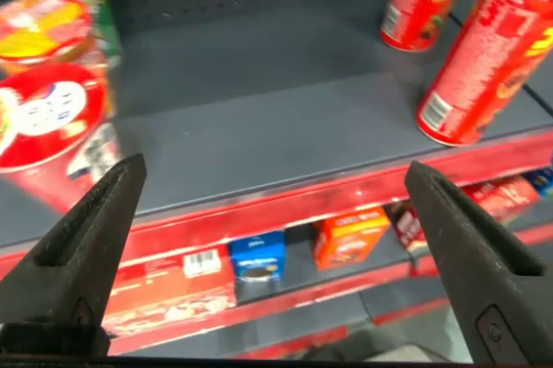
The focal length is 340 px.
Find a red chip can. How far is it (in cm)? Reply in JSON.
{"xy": [513, 30], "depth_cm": 24.1}
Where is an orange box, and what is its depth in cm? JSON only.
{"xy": [352, 231], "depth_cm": 56.9}
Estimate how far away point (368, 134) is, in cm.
34.8
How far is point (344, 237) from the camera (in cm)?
57.9
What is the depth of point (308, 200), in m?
0.325
